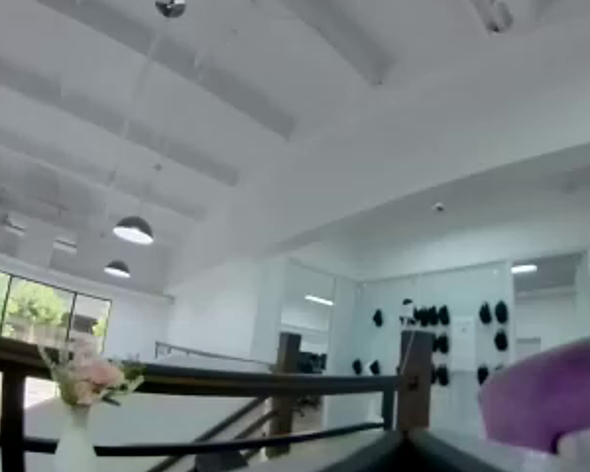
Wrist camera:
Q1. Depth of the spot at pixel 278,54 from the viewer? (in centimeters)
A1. 325.4 centimeters

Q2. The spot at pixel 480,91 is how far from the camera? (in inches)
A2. 74.6 inches

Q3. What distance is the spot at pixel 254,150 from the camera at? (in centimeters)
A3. 458.1 centimeters

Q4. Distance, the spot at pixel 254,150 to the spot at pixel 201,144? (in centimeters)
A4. 80.2 centimeters

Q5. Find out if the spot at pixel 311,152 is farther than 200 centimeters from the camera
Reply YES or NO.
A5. YES

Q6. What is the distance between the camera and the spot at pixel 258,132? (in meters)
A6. 4.286 meters

